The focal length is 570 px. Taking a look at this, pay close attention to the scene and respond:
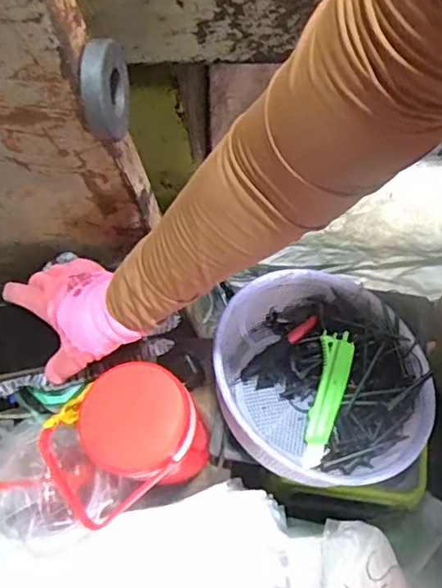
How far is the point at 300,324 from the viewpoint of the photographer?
0.741 meters

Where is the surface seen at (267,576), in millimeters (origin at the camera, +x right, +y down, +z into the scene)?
(55, 314, 661)

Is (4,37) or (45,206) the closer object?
(4,37)

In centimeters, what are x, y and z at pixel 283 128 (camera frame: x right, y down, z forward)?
(3.4, -9.0, 30.2)

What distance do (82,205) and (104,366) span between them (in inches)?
6.44

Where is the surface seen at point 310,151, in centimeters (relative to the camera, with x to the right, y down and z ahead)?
(5.0, -7.9, 30.9)

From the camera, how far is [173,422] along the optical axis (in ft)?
1.834

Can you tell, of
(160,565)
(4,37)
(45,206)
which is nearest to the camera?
(4,37)

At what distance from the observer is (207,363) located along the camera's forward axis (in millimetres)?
776

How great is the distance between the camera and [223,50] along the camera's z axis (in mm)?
608

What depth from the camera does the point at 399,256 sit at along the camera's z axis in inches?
38.37

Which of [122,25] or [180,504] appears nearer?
[122,25]

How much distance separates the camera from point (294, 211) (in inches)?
14.96

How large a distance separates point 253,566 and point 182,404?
230 millimetres

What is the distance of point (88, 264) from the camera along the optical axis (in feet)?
1.905

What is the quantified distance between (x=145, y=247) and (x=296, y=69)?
0.726ft

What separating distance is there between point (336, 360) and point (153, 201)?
0.298 meters

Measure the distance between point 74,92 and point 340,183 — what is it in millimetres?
188

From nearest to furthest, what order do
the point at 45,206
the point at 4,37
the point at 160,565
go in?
the point at 4,37, the point at 45,206, the point at 160,565

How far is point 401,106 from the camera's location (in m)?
0.260

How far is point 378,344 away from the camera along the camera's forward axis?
708 mm

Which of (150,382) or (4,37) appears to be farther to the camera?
(150,382)

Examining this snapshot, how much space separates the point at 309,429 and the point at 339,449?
0.135 feet
